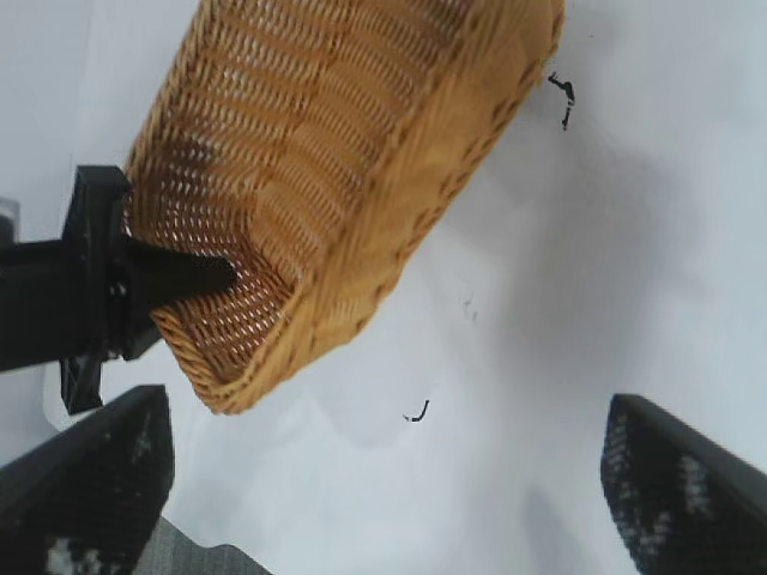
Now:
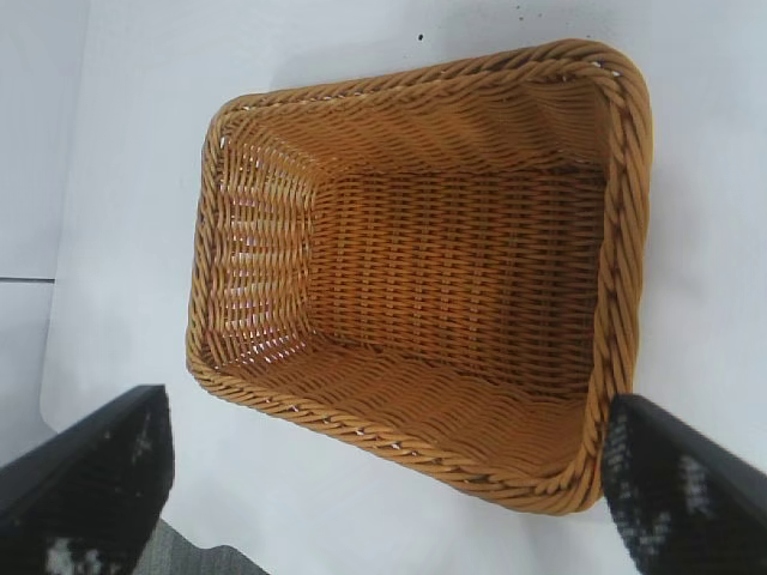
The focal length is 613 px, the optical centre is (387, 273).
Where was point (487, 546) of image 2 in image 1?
[488, 543]
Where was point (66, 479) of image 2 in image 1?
on the gripper
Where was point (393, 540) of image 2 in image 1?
[394, 538]
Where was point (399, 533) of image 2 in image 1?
[400, 531]
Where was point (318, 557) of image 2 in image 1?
[319, 555]
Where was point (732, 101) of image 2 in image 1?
[731, 96]
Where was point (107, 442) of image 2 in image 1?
on the gripper
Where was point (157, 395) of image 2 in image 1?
on the gripper
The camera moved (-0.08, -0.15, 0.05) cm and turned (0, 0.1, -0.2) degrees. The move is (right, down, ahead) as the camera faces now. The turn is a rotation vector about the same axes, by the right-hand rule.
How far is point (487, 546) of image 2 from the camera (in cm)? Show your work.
Same point in image 1: (488, 543)
Lens distortion: small
Corrected for the turn = (488, 543) rotated by (0, -0.1, 0.2) degrees = (486, 543)
Shift in y = 543 - 546 = -3 px, too small to triangulate
Depth by eye ≈ 34.7 cm
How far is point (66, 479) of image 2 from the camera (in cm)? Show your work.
Same point in image 1: it moves with the camera, so can't triangulate
Depth by eye ≈ 8.4 cm
